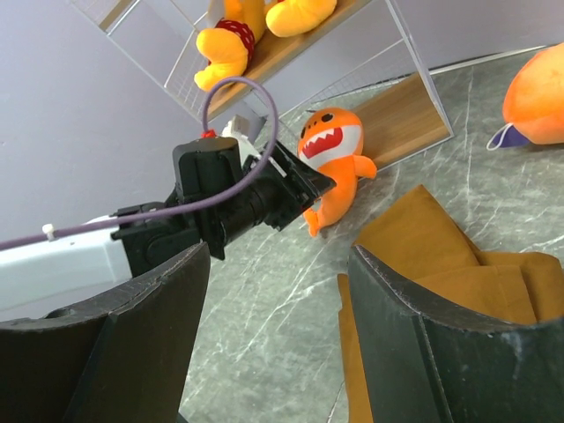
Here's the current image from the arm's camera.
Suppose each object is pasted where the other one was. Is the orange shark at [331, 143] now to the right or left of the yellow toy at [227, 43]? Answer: left
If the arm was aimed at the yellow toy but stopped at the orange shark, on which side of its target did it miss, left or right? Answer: right
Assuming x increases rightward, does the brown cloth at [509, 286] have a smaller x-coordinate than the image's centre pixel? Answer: no
